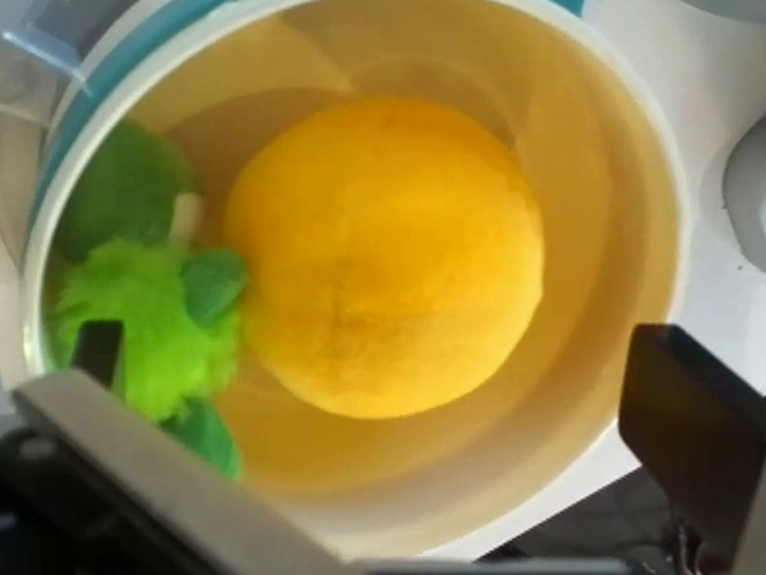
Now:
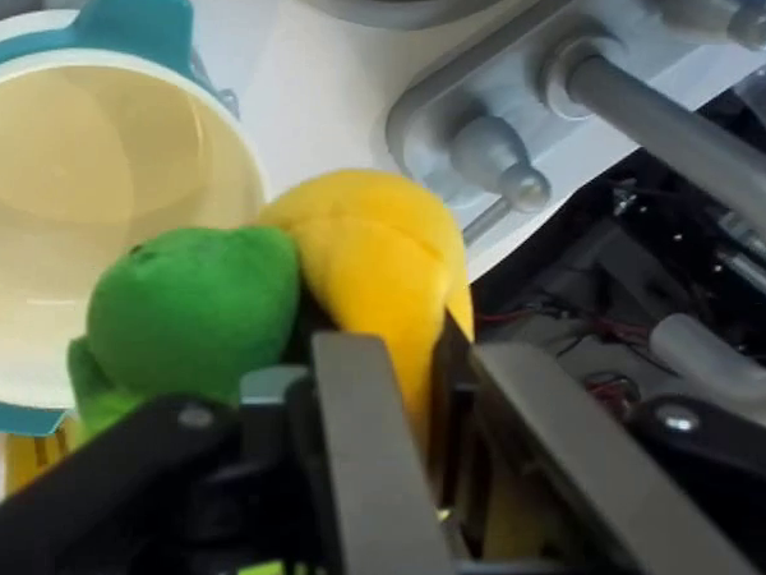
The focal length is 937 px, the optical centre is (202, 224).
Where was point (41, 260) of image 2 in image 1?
hidden
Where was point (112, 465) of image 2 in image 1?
on the gripper
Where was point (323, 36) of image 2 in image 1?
[659, 28]
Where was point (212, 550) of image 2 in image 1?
on the gripper
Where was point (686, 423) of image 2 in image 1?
on the gripper
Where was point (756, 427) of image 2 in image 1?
on the gripper
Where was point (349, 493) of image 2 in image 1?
on the gripper
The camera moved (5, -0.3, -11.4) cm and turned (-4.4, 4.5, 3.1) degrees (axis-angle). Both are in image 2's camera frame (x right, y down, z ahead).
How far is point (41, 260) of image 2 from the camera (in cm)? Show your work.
In image 1: hidden, so can't triangulate
Depth ≈ 34.8 cm
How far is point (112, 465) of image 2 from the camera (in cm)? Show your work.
In image 1: it moves with the camera, so can't triangulate
Depth ≈ 10.6 cm
